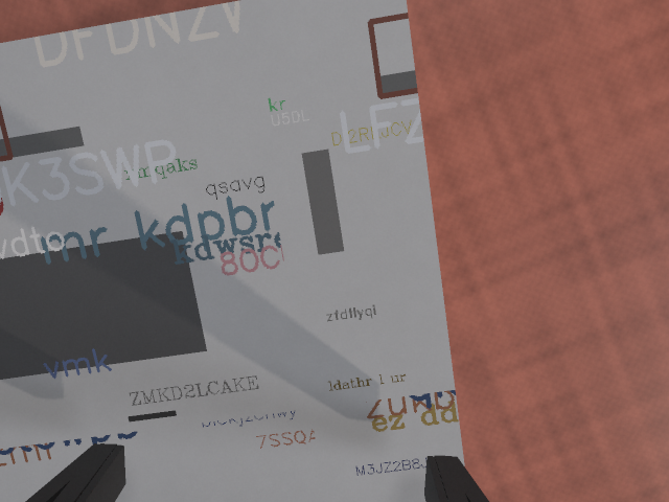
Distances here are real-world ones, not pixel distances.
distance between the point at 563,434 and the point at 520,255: 0.046 meters
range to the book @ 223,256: 0.114 meters
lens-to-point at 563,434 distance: 0.131 meters
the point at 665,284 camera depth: 0.124 meters
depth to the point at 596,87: 0.117 meters
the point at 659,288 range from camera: 0.124 meters
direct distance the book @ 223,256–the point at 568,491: 0.101 meters
